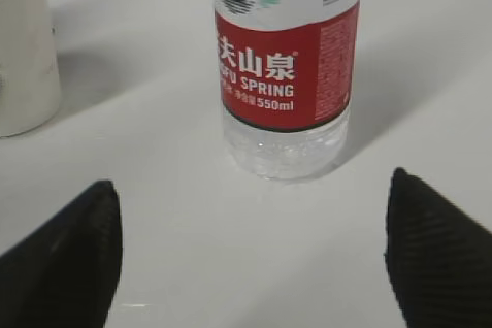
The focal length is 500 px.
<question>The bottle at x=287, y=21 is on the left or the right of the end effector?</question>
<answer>right</answer>
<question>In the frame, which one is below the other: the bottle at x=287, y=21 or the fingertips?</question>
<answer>the fingertips</answer>
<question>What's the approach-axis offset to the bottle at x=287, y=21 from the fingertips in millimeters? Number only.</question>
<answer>91</answer>
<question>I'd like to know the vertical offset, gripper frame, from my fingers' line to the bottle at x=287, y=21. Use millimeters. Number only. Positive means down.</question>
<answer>-22</answer>
